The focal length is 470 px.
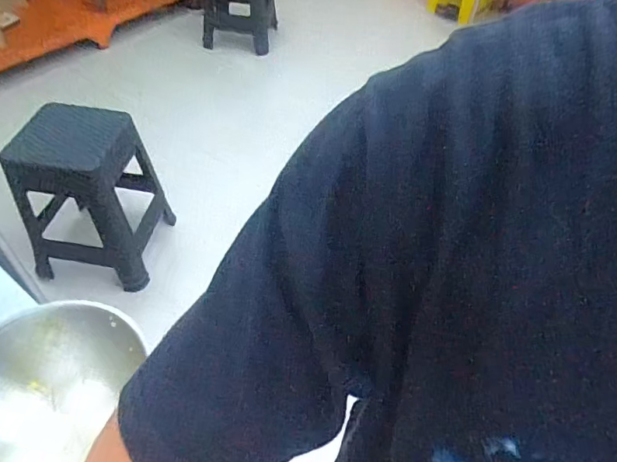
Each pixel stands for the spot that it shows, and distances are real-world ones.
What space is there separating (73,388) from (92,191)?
107.9cm

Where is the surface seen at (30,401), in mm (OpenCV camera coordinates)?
(-268, 165, 462)

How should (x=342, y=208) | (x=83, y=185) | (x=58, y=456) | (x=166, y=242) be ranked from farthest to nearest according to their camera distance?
1. (x=166, y=242)
2. (x=83, y=185)
3. (x=58, y=456)
4. (x=342, y=208)

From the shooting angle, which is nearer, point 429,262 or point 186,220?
point 429,262

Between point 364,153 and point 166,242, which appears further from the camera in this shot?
point 166,242

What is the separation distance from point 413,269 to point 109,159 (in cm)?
139.8

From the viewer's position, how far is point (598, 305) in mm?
182

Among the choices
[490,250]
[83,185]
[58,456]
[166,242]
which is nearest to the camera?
[490,250]

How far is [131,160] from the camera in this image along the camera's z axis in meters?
1.610

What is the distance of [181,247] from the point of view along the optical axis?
183.9cm

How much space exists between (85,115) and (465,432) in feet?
4.873

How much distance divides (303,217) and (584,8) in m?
0.140

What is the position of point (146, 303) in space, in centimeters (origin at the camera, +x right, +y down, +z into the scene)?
(-58.6, 26.1, 172.7)

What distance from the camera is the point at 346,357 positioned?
0.227 meters

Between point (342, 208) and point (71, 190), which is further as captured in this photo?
point (71, 190)

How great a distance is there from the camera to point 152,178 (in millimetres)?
1712

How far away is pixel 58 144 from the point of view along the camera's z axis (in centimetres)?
134.8

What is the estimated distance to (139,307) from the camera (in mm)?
1708

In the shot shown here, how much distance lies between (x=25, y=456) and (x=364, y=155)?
44.9 centimetres

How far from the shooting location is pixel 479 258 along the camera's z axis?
205 millimetres

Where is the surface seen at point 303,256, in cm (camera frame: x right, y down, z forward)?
(-0.2, 1.2, 23.0)

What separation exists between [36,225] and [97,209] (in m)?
0.200

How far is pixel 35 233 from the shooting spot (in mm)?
1547
